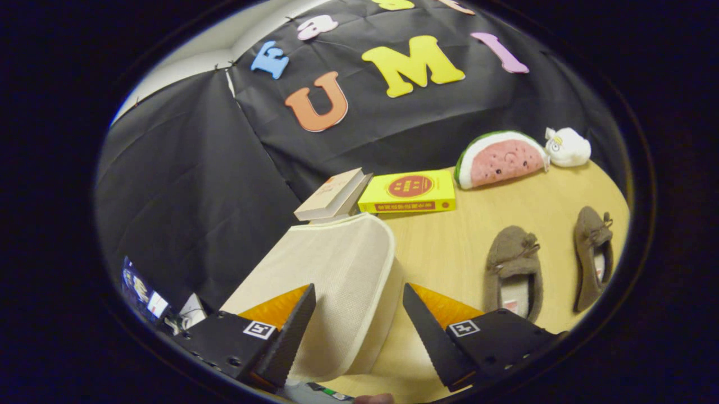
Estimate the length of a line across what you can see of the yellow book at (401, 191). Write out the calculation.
Physical size ≈ 26.0 cm
Opposite edges: (362, 194), (454, 189)
Size in pixels = √((454 - 362)² + (194 - 189)²) = 92 px
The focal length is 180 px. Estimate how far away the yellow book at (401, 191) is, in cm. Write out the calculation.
Distance = focal length × physical size / size in pixels = 180 × 26.0 / 92 = 50.9 cm
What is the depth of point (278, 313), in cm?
8.6
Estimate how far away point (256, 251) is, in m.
0.85
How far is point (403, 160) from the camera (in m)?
0.75
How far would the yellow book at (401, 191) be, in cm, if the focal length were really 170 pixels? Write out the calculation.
Distance = focal length × physical size / size in pixels = 170 × 26.0 / 92 = 48.0 cm
